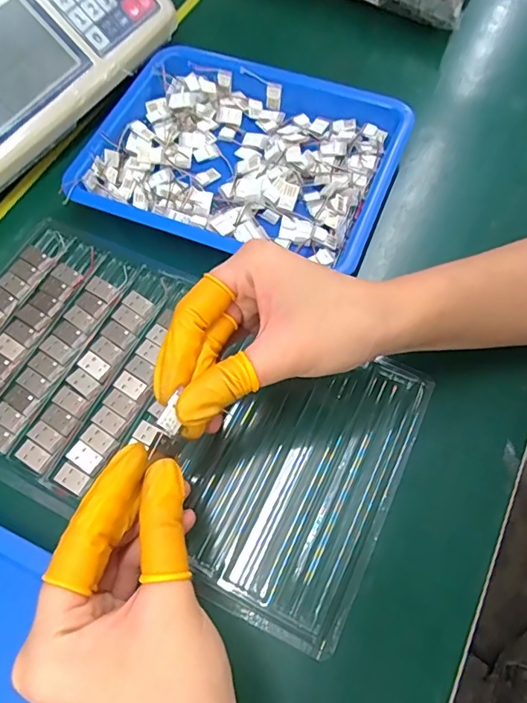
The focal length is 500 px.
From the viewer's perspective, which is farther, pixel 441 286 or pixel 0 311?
pixel 0 311

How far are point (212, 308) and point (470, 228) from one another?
225mm

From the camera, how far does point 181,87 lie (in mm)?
400

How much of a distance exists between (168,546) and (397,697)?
141mm

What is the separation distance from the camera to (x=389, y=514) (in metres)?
0.274

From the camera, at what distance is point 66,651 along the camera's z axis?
0.557 ft

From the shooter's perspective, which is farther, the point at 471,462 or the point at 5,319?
the point at 5,319

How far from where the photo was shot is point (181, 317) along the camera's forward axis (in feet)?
0.743

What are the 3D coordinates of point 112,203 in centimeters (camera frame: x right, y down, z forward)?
(-10.3, -10.1, 34.1)

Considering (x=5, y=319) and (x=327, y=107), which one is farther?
(x=327, y=107)

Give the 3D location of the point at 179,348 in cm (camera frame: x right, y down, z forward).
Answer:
(-3.8, -0.1, 22.6)

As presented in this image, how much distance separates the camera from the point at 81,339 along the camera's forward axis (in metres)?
0.319

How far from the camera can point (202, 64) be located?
40.0 centimetres

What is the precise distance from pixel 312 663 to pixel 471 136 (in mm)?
386

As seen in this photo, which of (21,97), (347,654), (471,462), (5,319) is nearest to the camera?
(347,654)

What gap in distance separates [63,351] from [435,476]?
0.237 meters

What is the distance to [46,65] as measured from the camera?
1.212 ft

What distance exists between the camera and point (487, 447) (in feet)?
0.958

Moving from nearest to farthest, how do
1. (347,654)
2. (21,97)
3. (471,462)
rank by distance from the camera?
1. (347,654)
2. (471,462)
3. (21,97)

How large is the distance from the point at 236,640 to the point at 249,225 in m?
0.255

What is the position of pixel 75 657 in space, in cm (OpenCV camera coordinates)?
(-6.4, 10.4, 17.0)

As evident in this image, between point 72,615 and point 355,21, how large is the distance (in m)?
0.519

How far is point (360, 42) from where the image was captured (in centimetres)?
47.6
